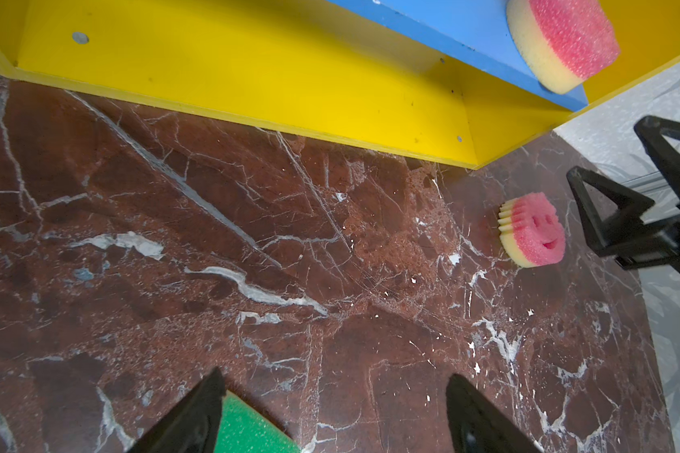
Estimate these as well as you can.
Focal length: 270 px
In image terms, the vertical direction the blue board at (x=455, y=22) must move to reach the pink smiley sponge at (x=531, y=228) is down.
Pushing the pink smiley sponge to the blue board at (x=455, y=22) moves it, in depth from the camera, closer
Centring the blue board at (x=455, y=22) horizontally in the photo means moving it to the left.
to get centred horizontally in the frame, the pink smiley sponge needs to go left.
